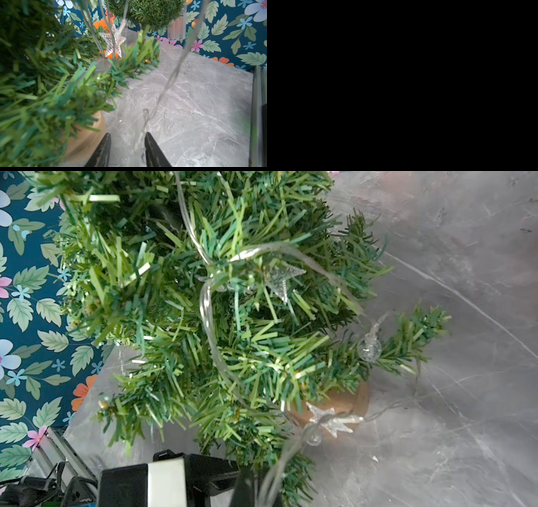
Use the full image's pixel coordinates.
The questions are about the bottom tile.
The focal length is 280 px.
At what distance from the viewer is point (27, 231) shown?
22.28 inches

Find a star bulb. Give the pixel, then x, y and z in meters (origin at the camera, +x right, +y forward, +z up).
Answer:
(284, 278), at (0.008, 0.135, 0.028)

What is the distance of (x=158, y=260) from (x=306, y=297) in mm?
83

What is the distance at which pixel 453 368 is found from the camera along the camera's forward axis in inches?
13.09

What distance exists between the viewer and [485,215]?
391 mm

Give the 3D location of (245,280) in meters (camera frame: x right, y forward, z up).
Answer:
(-0.011, 0.126, 0.025)

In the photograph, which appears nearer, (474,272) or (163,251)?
(163,251)

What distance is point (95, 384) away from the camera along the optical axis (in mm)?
671

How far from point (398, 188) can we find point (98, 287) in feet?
1.720

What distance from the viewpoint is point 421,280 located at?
0.394 metres

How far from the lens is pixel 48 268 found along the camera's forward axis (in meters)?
0.610

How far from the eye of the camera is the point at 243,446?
20.0 centimetres

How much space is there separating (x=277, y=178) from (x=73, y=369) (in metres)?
0.782

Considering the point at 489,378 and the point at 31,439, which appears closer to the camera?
the point at 489,378

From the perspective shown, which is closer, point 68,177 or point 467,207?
point 68,177

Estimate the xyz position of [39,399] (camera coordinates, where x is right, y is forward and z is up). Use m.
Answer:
(-0.573, 0.646, -0.141)

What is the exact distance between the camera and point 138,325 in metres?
0.126

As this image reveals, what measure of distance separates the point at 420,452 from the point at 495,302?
18.6 cm
